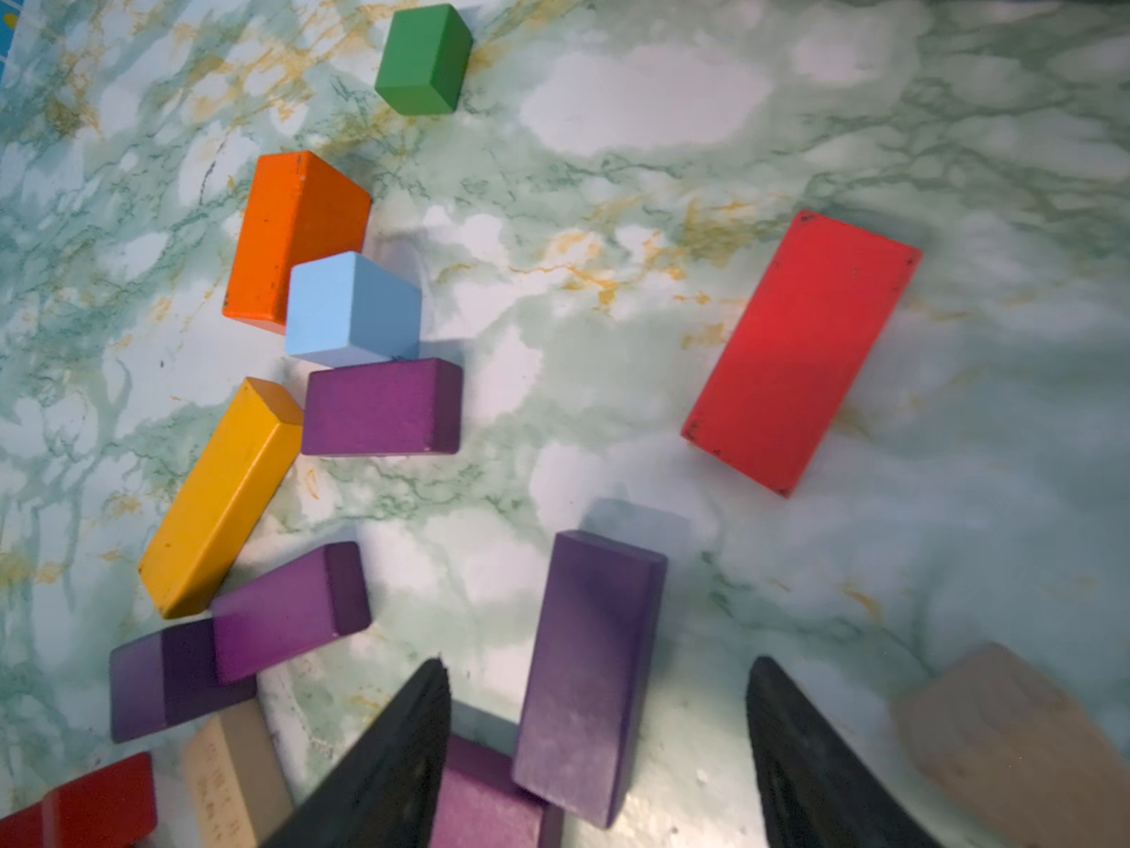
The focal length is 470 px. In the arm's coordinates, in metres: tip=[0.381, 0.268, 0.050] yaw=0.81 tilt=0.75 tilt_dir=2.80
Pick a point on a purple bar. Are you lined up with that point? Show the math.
Purple bar: at (587, 645)
Spot straight below the gripper: (620, 655)
Gap right in the image ≈ -0.008 m
Gap up in the image ≈ 0.002 m
Image right, in the arm's axes = (cos(yaw), sin(yaw)) = (cos(0.81), sin(0.81)) = (0.689, 0.724)
Image up, in the arm's axes = (-sin(yaw), cos(yaw)) = (-0.724, 0.689)
Move = gap right * image right + gap up * image up = -0.008 * (0.689, 0.724) + 0.002 * (-0.724, 0.689) = (-0.007, -0.004) m
Target = tip + move = (0.381, 0.268) + (-0.007, -0.004) = (0.374, 0.264) m
Length of the move = sqrt((-0.007)^2 + (-0.004)^2) = 0.008 m
Lined up (within 0.02 m)? 0.008 < 0.02, so yes
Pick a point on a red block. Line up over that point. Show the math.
Red block: at (802, 352)
Spot straight below the gripper: (620, 655)
Gap right in the image ≈ 0.045 m
Gap up in the image ≈ 0.068 m
Image right, in the arm's axes = (cos(yaw), sin(yaw)) = (cos(0.81), sin(0.81)) = (0.689, 0.724)
Image up, in the arm's axes = (-sin(yaw), cos(yaw)) = (-0.724, 0.689)
Move = gap right * image right + gap up * image up = 0.045 * (0.689, 0.724) + 0.068 * (-0.724, 0.689) = (-0.018, 0.079) m
Target = tip + move = (0.381, 0.268) + (-0.018, 0.079) = (0.363, 0.347) m
Length of the move = sqrt((-0.018)^2 + 0.079^2) = 0.081 m
Lined up before moving (within 0.02 m)? 0.081 >= 0.02, so no
